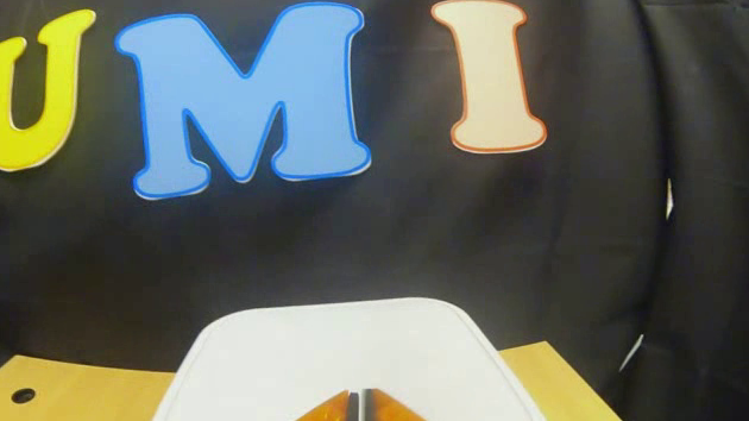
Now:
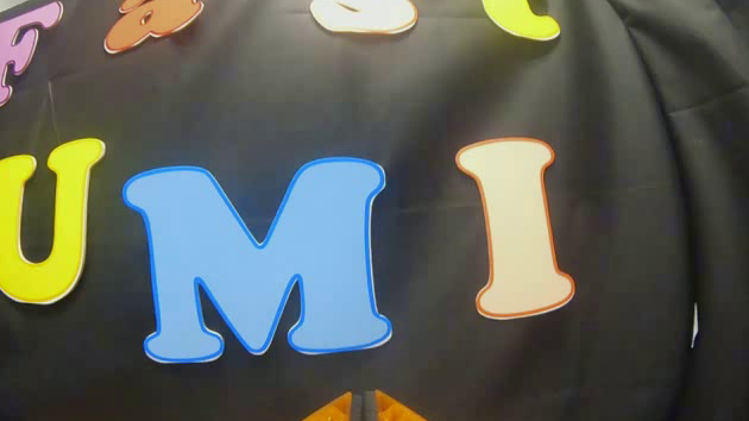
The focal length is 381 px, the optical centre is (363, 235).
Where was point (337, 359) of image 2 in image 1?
[319, 187]
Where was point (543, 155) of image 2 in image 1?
[516, 15]
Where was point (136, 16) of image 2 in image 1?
out of view
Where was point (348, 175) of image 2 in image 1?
[329, 16]
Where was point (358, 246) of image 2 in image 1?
[338, 81]
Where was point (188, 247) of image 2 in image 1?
[177, 82]
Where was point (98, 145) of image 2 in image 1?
[88, 14]
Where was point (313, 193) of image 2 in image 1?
[295, 31]
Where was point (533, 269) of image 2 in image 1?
[505, 110]
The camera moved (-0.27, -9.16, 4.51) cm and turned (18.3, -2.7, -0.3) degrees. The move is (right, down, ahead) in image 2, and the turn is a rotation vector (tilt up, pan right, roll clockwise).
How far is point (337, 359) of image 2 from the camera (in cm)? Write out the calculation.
Match in image 1: (319, 187)
Lens distortion: too large to triangulate
Estimated depth ≈ 47.3 cm
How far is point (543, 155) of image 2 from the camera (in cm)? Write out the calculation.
Match in image 1: (516, 15)
Lens distortion: too large to triangulate
Estimated depth ≈ 52.8 cm
